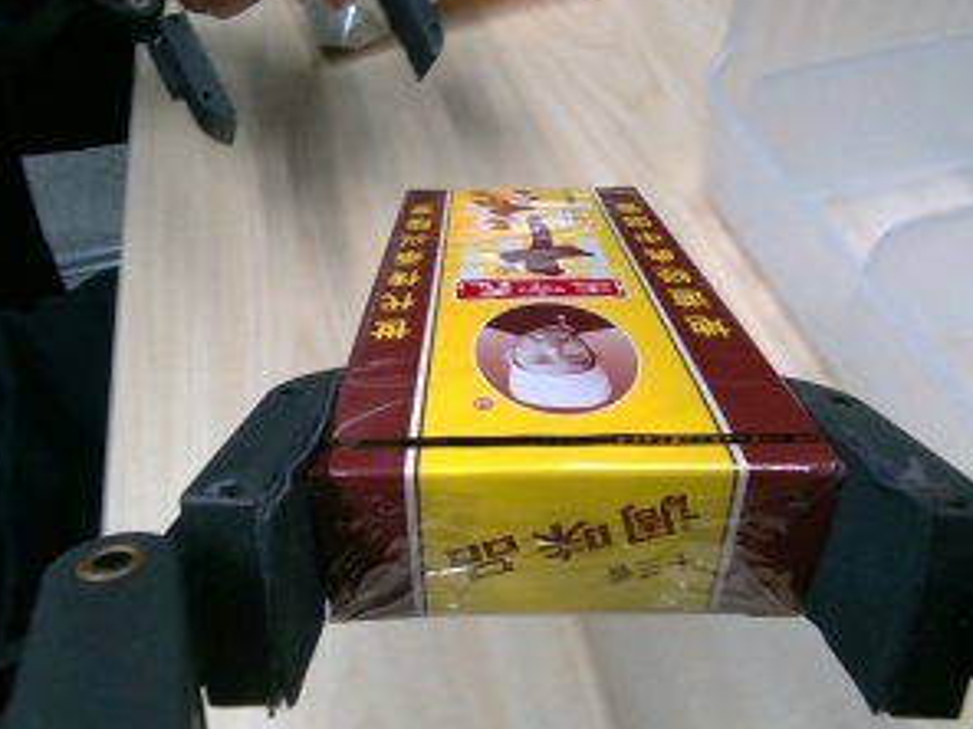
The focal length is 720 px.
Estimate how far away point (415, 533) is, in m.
0.079
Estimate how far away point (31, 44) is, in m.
0.354
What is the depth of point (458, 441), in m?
0.080
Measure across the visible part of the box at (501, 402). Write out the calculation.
Real size ≈ 5.6 cm
Edge pixels: (335, 405), (792, 398)
Size in the image = √((792 - 335)² + (405 - 398)²) = 457 px
